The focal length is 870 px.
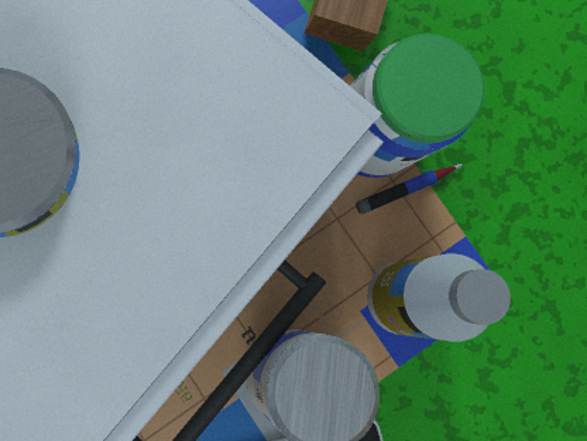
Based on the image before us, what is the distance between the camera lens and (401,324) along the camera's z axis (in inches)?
23.15

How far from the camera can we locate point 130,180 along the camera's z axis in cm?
46.5

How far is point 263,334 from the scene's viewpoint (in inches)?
21.66

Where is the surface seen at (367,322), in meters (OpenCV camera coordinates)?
(0.052, 0.073, 0.650)

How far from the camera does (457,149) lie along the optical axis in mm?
675

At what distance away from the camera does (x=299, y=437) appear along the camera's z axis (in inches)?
20.18

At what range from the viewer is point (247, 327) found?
635 mm

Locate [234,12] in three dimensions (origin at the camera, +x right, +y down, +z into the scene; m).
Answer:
(-0.032, -0.117, 0.483)

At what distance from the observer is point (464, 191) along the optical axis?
26.47 inches

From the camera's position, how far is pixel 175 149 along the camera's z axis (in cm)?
47.1

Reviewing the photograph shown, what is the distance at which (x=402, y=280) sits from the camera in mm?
568
